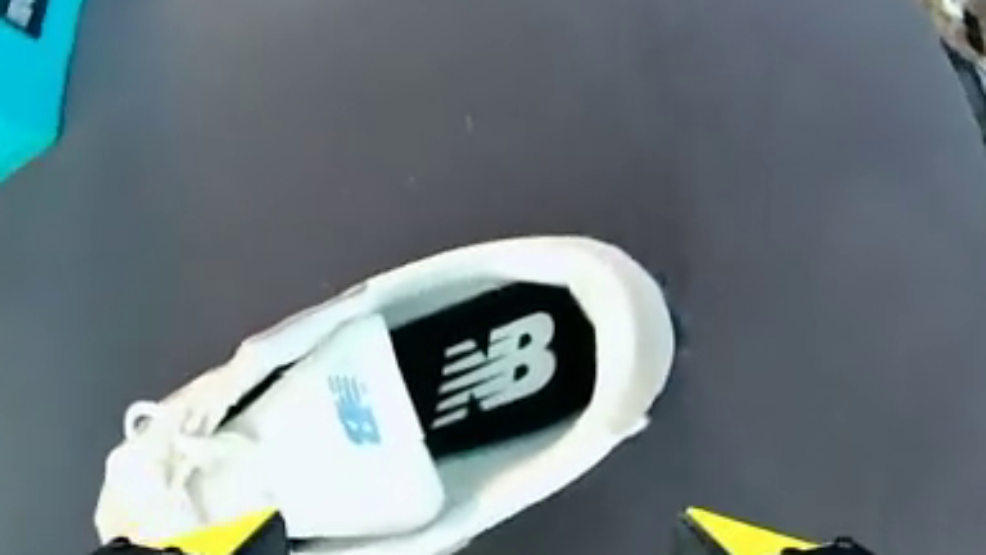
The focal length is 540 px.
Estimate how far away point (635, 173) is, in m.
0.26
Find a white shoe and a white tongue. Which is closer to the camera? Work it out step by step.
White shoe: at (455, 389), depth ≈ 21.3 cm
White tongue: at (342, 461), depth ≈ 15.9 cm
Depths: 15.9 < 21.3
Answer: white tongue
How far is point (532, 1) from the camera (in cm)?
27.4
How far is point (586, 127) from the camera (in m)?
0.26
